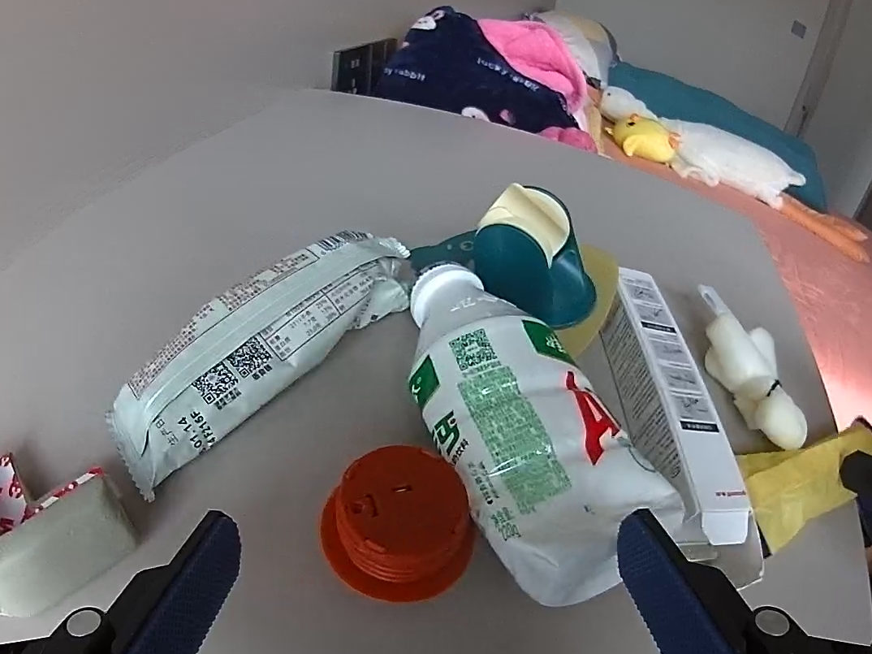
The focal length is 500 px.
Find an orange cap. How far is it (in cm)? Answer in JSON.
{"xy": [394, 522], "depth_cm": 12.5}
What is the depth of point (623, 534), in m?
0.10
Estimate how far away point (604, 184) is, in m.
0.38
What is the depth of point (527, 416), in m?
0.15
